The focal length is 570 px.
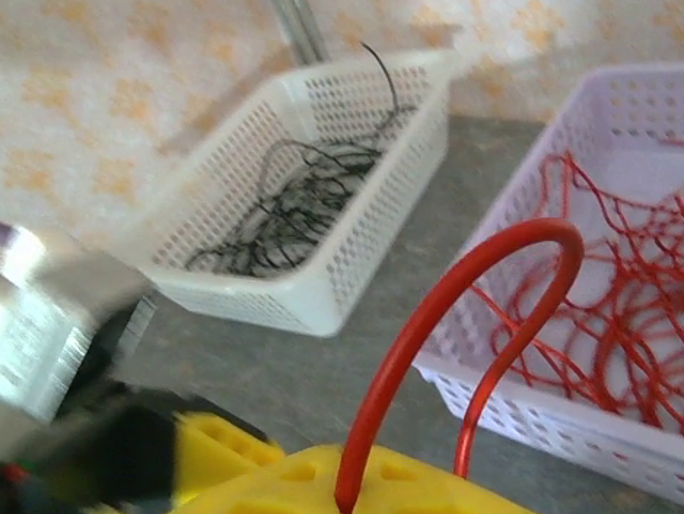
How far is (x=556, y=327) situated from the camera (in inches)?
15.99

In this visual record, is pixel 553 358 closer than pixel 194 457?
No

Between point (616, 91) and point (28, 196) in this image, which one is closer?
point (616, 91)

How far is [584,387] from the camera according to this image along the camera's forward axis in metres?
0.36

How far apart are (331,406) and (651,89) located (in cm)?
37.1

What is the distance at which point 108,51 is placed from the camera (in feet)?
2.17

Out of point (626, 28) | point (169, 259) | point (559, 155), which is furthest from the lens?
point (169, 259)

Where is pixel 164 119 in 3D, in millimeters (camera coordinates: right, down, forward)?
(-225, -175, 726)

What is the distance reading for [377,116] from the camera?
2.173 feet

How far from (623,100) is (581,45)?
0.311 ft

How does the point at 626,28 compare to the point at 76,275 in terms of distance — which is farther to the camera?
the point at 626,28

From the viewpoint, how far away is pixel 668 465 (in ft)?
0.87

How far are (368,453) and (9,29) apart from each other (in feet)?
2.22

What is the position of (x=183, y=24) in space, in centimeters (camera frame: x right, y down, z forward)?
(-19.8, -28.9, 71.1)

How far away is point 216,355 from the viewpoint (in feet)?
1.74

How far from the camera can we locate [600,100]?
498 millimetres

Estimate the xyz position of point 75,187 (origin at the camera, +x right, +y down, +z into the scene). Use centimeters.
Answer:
(-31.4, -8.2, 67.5)

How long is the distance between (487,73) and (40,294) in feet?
1.97

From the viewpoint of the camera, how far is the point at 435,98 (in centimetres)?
51.7

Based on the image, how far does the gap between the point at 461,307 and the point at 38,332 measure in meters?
0.28

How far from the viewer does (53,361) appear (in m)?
0.16

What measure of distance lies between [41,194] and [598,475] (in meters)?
0.62

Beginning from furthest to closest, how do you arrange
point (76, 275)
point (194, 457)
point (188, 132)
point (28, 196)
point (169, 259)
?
1. point (188, 132)
2. point (28, 196)
3. point (169, 259)
4. point (194, 457)
5. point (76, 275)
